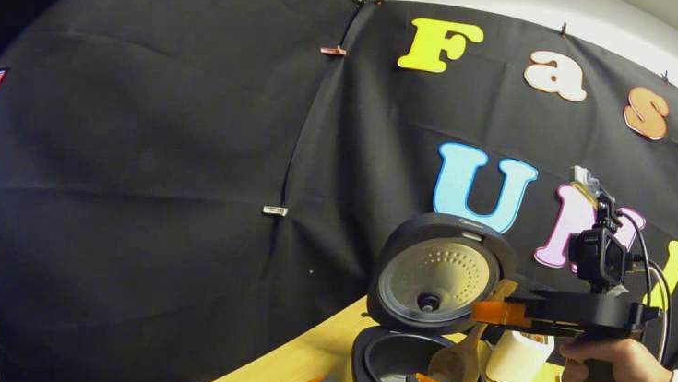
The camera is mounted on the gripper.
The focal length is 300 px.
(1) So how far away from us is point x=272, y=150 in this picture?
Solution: Approximately 98.0 cm.
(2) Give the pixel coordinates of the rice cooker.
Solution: x=399, y=369
